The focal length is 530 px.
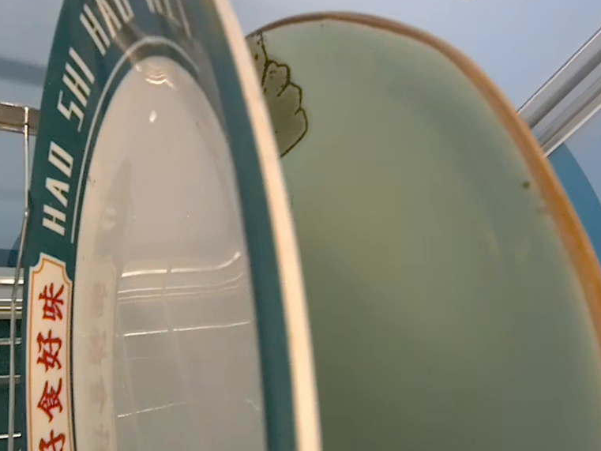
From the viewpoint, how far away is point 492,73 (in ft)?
1.56

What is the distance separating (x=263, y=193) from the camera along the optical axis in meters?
0.06

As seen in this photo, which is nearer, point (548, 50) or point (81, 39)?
point (81, 39)

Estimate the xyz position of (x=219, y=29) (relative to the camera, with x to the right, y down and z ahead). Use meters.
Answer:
(-0.012, -0.026, 0.073)

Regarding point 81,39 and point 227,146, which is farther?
point 81,39

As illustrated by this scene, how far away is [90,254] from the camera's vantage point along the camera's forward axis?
0.592 feet

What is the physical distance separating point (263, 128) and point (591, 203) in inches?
20.13

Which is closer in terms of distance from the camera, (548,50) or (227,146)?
(227,146)

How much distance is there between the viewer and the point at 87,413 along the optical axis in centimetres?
18.6

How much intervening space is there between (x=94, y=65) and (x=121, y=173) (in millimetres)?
32

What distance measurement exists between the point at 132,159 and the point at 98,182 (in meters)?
0.02

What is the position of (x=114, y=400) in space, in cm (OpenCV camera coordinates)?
(-6.4, 5.6, 17.7)

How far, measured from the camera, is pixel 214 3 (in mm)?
76

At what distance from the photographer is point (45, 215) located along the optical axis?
0.632 ft

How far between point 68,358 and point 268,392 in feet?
0.52

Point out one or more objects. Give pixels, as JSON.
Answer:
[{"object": "lettered plate", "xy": [163, 272]}, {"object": "green plate", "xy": [435, 355]}]

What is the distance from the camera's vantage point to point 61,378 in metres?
0.19

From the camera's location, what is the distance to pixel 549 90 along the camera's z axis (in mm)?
507
